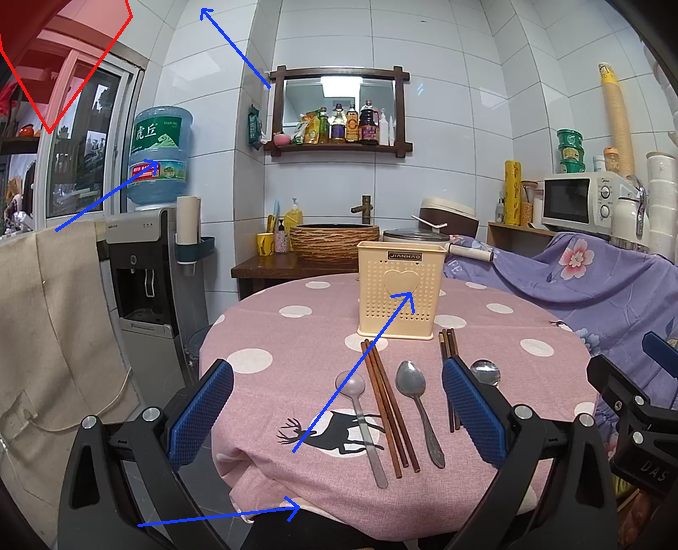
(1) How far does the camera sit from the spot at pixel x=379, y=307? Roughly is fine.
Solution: 43 cm or so.
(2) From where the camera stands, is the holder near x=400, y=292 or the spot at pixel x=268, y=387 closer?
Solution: The spot at pixel x=268, y=387 is nearer the lens.
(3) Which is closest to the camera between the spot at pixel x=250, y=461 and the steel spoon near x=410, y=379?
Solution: The spot at pixel x=250, y=461 is closer to the camera.
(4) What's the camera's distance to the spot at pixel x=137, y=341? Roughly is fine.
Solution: Around 80 cm.
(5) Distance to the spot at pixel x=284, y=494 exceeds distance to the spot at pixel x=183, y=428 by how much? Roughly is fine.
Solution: Something like 11 cm.
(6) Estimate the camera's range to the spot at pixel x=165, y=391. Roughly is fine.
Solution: It's about 87 cm away.
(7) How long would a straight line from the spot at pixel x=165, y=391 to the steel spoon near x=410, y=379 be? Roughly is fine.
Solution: That's roughly 106 cm.
